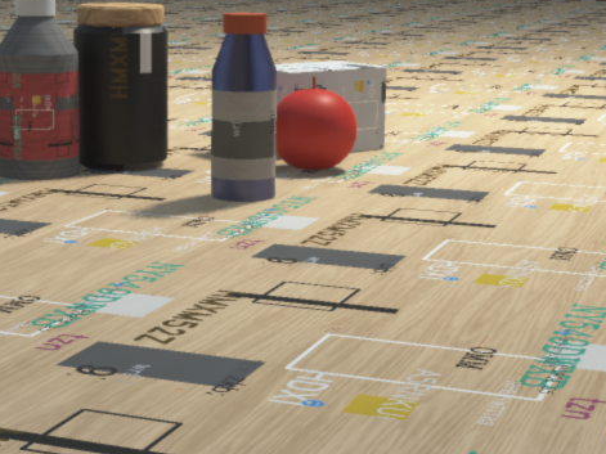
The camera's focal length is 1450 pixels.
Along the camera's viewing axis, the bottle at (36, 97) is 1.06 m out.
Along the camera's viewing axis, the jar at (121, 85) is 1.10 m out.
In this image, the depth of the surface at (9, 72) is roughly 1.06 m.
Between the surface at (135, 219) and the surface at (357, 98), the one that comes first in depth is the surface at (135, 219).
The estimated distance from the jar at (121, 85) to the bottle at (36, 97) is 0.07 m.
